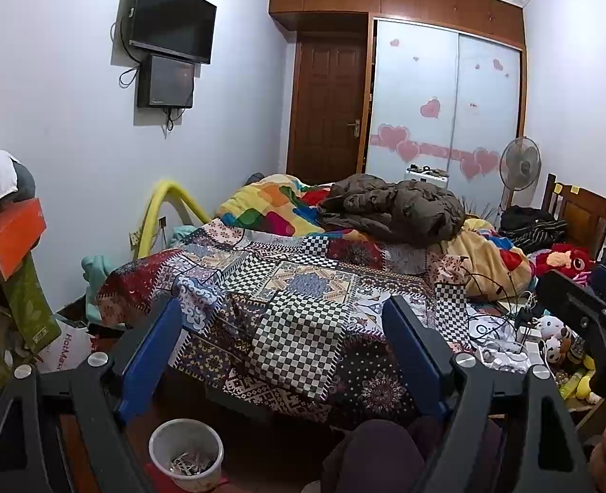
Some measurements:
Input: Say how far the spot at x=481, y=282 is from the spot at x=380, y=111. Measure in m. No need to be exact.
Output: 1.96 m
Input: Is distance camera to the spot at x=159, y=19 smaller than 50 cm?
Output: no
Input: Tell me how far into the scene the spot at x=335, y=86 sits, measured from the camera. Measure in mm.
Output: 2913 mm
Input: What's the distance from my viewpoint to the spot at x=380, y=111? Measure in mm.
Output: 2360 mm
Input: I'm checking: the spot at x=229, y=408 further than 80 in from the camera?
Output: no
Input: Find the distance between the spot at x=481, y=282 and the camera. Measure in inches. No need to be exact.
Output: 36 in
